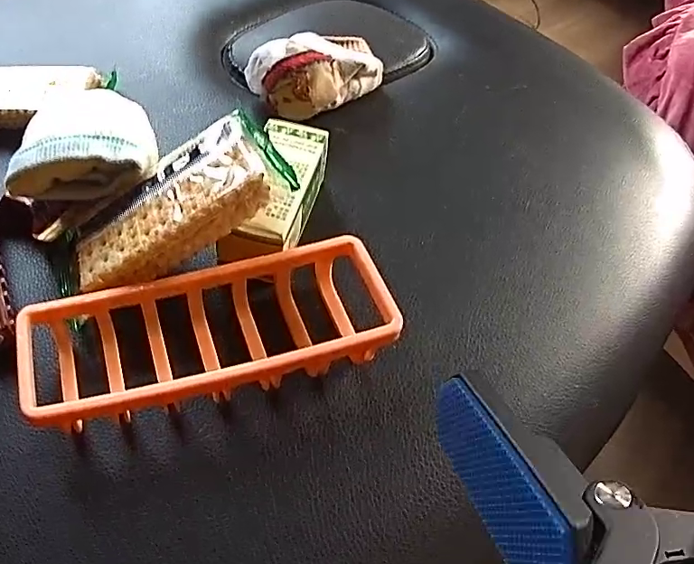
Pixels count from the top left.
Let me know the depth of point (420,186). Answer in mm. Roughly is fine. Digits only.
=> 295
Let me know the depth of point (97,462). Answer in mm. Roughly is fine. Digits only.
=> 184
Let me know the depth of point (103,262). Answer in mm. Roughly is fine. Digits only.
=> 201
Let me know the depth of point (51,281). Answer in mm. Roughly is fine. Digits only.
=> 225
Let me know the depth of point (487,199). Answer in mm. Roughly is fine. Digits only.
=> 297
Let me know the depth of point (510,158). Answer in mm. Roughly is fine. Digits only.
=> 321
Tell me how far into the scene point (593,407) sits, measured from the camera. Answer in mm. Roughly is fine. Digits only.
=> 234
